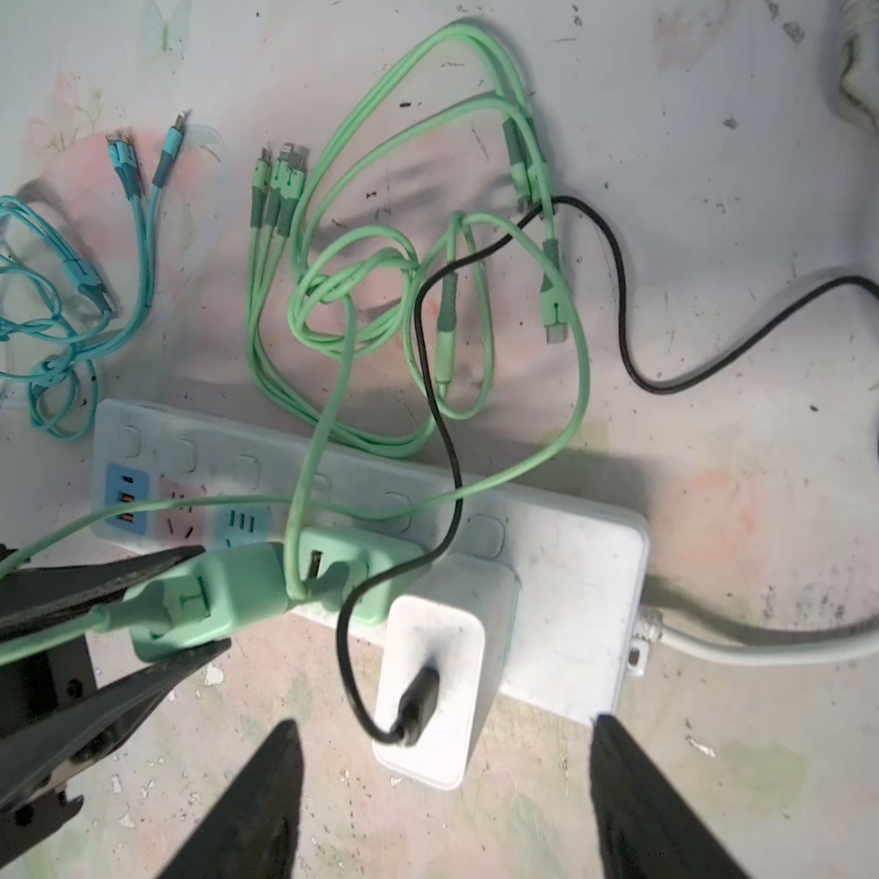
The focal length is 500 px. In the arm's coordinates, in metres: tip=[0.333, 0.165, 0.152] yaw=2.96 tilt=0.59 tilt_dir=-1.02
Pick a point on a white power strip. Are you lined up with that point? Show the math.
White power strip: at (576, 547)
Spot straight below the gripper: (546, 589)
Error right in the image ~ 0.011 m
Error up in the image ~ 0.016 m
Image right, in the arm's axes = (cos(yaw), sin(yaw)) = (cos(2.96), sin(2.96)) = (-0.984, 0.181)
Image up, in the arm's axes = (-sin(yaw), cos(yaw)) = (-0.181, -0.984)
Move = error right * image right + error up * image up = 0.011 * (-0.984, 0.181) + 0.016 * (-0.181, -0.984) = (-0.014, -0.014) m
Goal = tip + move = (0.333, 0.165) + (-0.014, -0.014) = (0.319, 0.151) m
Length of the move = sqrt((-0.014)**2 + (-0.014)**2) = 0.01980 m
Lined up (within 0.02 m)? 0.01980 < 0.02, so yes
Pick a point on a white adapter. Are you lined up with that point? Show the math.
White adapter: at (453, 617)
Spot straight below the gripper: (546, 589)
Error right in the image ~ -0.016 m
Error up in the image ~ 0.005 m (measured parallel to the ground, though from here the point appears below the landing spot)
Image right, in the arm's axes = (cos(yaw), sin(yaw)) = (cos(2.96), sin(2.96)) = (-0.984, 0.181)
Image up, in the arm's axes = (-sin(yaw), cos(yaw)) = (-0.181, -0.984)
Move = error right * image right + error up * image up = -0.016 * (-0.984, 0.181) + 0.005 * (-0.181, -0.984) = (0.015, -0.008) m
Goal = tip + move = (0.333, 0.165) + (0.015, -0.008) = (0.348, 0.157) m
Length of the move = sqrt(0.015**2 + (-0.008)**2) = 0.017 m
Lined up (within 0.02 m)? 0.017 < 0.02, so yes
